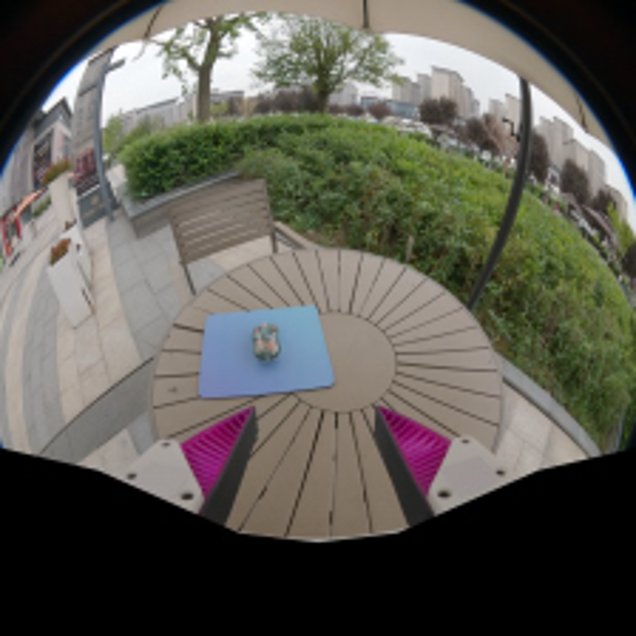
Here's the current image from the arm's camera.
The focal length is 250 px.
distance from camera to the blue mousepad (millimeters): 462
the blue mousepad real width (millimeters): 256
